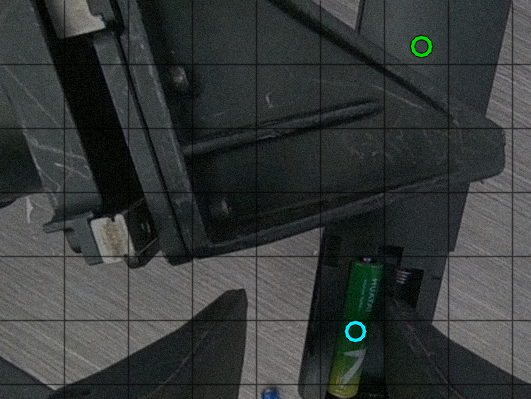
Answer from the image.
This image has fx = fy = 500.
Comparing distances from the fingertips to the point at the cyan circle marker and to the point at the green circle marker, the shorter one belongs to the point at the cyan circle marker.
